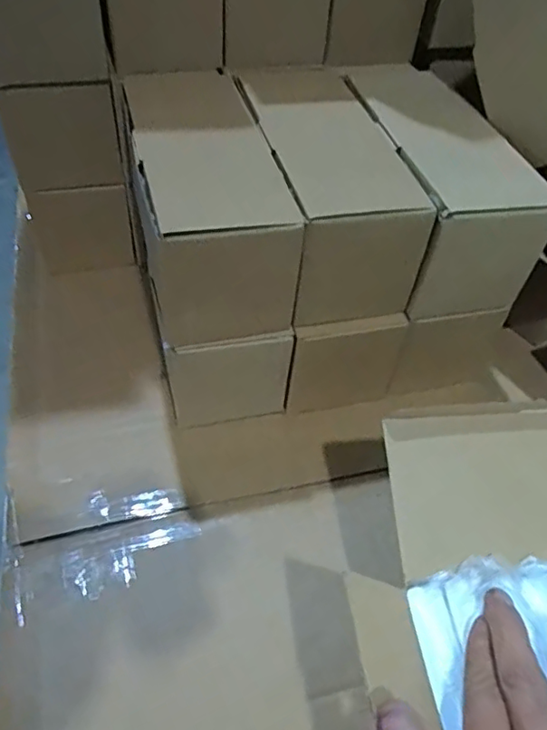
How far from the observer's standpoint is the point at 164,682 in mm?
359

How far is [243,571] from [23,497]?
0.171m

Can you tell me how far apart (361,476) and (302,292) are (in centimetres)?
16.0

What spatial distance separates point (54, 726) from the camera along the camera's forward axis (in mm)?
331

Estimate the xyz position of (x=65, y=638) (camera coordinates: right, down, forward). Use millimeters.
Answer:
(-131, 172, 365)

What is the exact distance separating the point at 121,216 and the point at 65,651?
1.278ft

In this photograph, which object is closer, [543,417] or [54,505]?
[543,417]

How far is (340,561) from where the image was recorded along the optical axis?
1.362 ft

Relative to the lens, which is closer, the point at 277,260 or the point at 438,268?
the point at 277,260

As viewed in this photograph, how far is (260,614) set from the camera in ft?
1.279

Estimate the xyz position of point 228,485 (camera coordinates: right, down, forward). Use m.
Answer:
(-0.035, 0.094, 0.448)

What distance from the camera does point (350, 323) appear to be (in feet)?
1.448

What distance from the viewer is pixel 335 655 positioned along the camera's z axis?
37.4 cm

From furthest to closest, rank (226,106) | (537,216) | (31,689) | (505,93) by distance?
1. (226,106)
2. (505,93)
3. (537,216)
4. (31,689)

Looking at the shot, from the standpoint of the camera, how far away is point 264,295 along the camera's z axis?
1.318 ft

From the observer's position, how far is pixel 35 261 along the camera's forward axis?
0.571 m

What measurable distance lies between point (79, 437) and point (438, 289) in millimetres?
305

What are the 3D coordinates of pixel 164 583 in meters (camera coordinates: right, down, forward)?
(-0.075, 0.149, 0.395)

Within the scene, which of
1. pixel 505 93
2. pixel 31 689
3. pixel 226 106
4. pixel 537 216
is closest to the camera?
pixel 31 689

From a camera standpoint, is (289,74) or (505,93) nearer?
(505,93)

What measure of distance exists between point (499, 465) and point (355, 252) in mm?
179

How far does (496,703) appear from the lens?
0.254 meters

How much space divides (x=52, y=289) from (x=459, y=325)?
39.9cm
